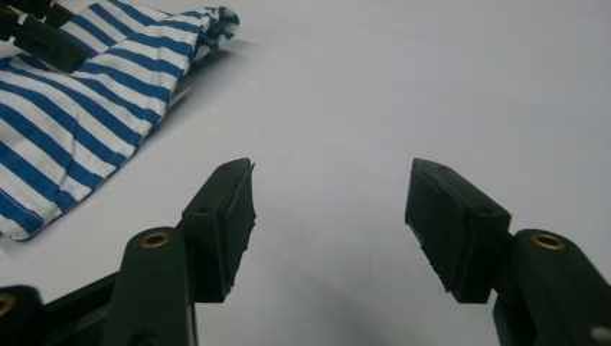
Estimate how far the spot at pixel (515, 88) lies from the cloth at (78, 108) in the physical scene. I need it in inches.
about 11.3 inches
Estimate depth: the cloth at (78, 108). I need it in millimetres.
about 197 millimetres
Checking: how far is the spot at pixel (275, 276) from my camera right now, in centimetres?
about 13.8 centimetres
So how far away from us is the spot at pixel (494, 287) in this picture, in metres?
about 0.073 metres
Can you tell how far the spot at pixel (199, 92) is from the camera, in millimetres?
about 228 millimetres
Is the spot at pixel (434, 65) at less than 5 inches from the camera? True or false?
false
